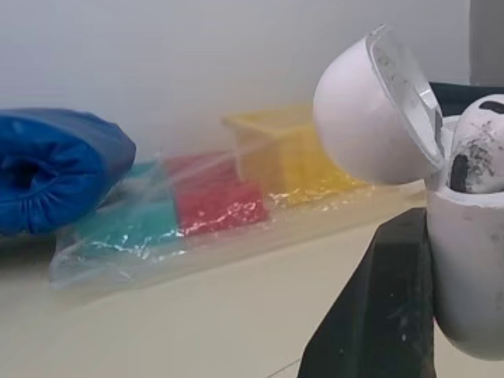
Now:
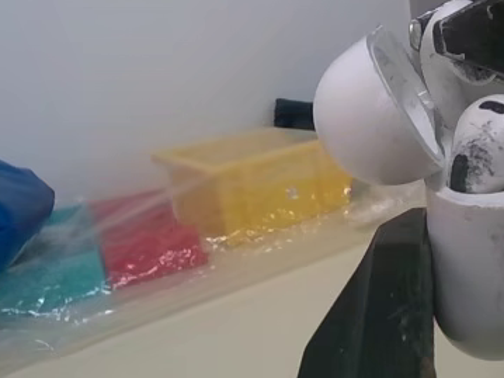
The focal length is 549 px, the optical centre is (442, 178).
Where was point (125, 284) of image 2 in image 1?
[196, 229]
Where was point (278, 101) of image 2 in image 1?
hidden
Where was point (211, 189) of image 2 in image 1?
[275, 149]
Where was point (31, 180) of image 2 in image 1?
[117, 133]
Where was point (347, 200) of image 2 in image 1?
hidden
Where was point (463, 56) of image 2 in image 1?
moved
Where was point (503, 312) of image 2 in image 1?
moved
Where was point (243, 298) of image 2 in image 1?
[301, 250]
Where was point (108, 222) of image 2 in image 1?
[182, 174]
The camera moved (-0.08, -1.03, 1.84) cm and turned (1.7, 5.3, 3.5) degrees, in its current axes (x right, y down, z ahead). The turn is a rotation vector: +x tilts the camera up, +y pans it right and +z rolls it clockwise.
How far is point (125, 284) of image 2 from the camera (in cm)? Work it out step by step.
Match in image 1: (196, 229)
Lens distortion: small
Corrected for the turn = (196, 229) rotated by (-1.7, -5.3, -3.5) degrees = (136, 266)
Disparity in y = 266 - 284 = -18 px
Pixels from centre = 266 - 178 = 88 px
Depth = (focal length · move down - pixels from centre · move ahead) / disparity = (549 · (-1.03) - 88 · 1.84) / (-18) = (-565.47 - 161.92) / (-18) = -727.39 / (-18) = 40.4 cm
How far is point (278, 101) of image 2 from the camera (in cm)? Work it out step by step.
Match in image 1: hidden, so can't triangulate
Estimated depth ≈ 71.9 cm
